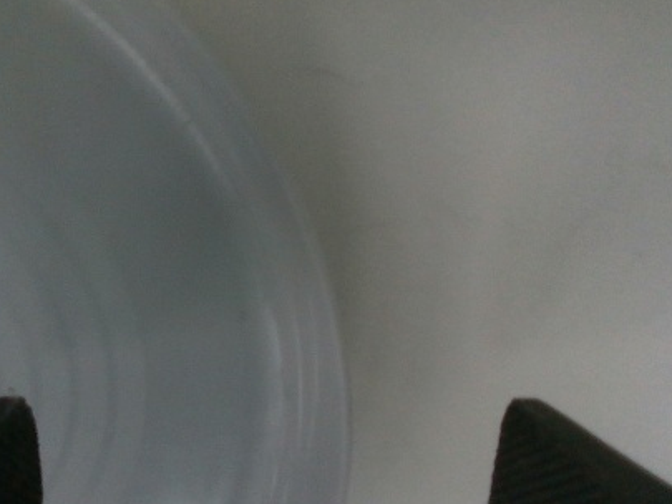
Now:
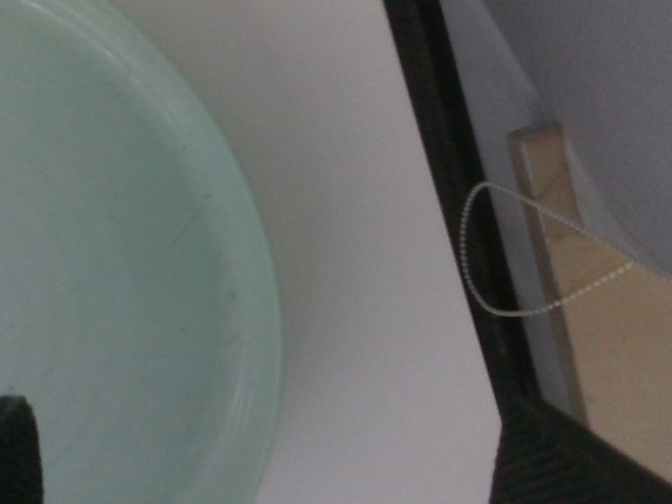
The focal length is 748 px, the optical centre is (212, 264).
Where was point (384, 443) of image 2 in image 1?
out of view
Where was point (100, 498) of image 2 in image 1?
out of view
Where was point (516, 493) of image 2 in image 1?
on the gripper
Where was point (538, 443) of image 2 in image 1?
on the gripper
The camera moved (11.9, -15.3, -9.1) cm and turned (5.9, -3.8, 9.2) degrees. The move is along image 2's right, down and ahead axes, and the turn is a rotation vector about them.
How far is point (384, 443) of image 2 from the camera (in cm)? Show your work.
In image 1: out of view, so can't triangulate
Depth ~ 18.8 cm
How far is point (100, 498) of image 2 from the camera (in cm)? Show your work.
In image 1: out of view, so can't triangulate
Depth ~ 19.4 cm
